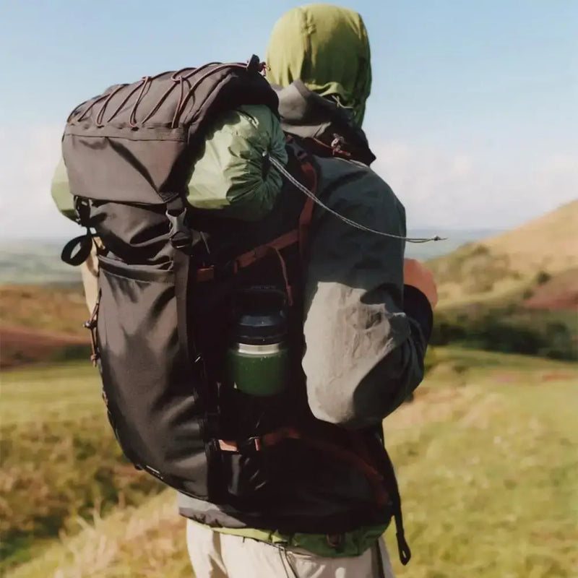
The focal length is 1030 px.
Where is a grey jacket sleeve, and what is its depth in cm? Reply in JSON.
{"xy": [361, 308], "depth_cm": 149.5}
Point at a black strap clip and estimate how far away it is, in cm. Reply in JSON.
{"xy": [178, 225], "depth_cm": 148.6}
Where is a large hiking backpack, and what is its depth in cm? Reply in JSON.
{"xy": [195, 291], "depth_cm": 152.9}
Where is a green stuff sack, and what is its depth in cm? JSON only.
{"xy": [222, 167], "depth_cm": 143.3}
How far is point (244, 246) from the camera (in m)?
1.555
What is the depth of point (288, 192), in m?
1.562
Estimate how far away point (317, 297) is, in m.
1.522
